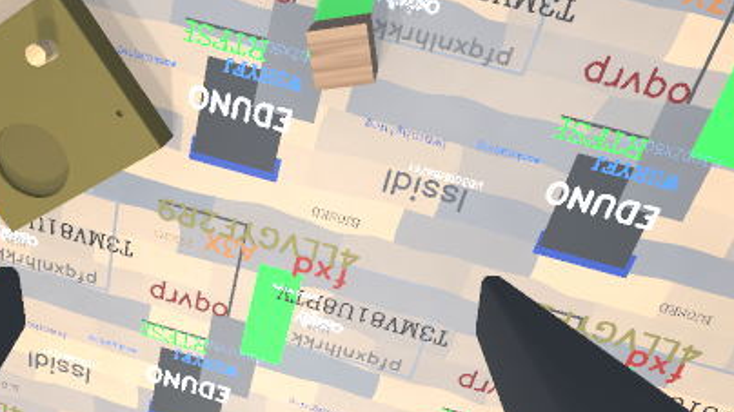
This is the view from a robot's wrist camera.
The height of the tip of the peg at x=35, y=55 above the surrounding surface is 1.6 cm.
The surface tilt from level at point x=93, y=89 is 0°.
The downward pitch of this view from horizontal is 64°.
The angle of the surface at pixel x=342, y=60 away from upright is 90°.
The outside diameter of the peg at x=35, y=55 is 1.3 cm.
